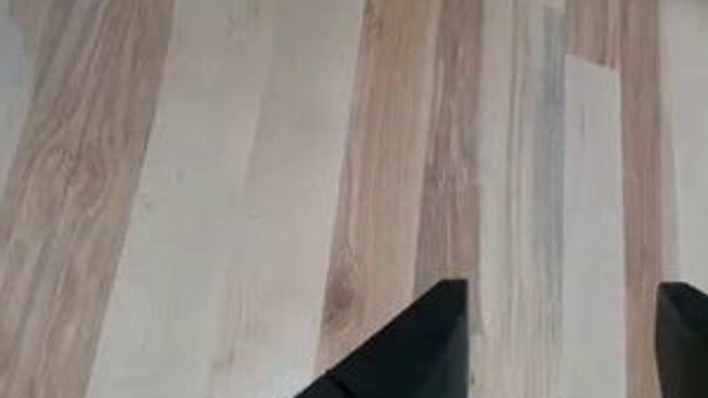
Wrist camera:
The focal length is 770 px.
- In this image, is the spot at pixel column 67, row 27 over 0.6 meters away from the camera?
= Nope
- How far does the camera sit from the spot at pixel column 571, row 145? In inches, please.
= 17.3
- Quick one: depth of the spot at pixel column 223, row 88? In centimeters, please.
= 37.3
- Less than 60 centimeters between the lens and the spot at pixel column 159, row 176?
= Yep
